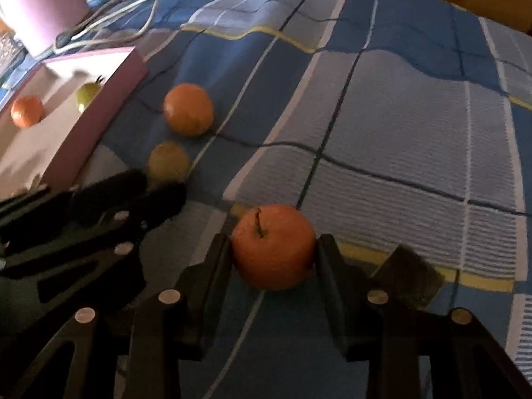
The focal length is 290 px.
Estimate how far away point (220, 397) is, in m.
0.098
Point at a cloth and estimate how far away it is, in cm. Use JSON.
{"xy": [402, 118], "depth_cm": 17.6}
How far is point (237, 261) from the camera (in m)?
0.116
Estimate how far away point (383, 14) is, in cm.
25.1
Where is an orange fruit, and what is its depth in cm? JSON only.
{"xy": [272, 238], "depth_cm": 11.3}
